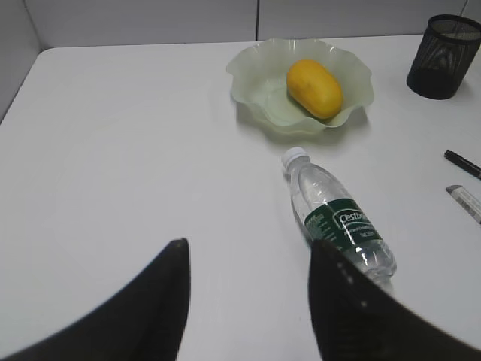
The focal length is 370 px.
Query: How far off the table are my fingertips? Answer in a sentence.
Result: The tool tip's height over the table is 24.1 centimetres.
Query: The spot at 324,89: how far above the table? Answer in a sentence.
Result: Measured up from the table, the spot at 324,89 is at 4.8 centimetres.
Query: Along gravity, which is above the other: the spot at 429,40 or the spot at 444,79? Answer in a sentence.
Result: The one that's higher is the spot at 429,40.
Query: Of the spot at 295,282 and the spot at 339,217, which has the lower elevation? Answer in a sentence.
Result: Of the spot at 295,282 and the spot at 339,217, the spot at 295,282 is lower.
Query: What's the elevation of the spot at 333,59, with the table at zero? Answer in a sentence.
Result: Measured up from the table, the spot at 333,59 is at 4.1 centimetres.
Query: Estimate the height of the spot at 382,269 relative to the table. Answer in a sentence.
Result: Measured up from the table, the spot at 382,269 is at 3.4 centimetres.
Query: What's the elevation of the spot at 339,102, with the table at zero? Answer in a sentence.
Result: Relative to the table, the height of the spot at 339,102 is 3.4 centimetres.
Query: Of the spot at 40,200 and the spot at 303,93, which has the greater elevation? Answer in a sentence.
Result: Of the spot at 40,200 and the spot at 303,93, the spot at 303,93 is higher.
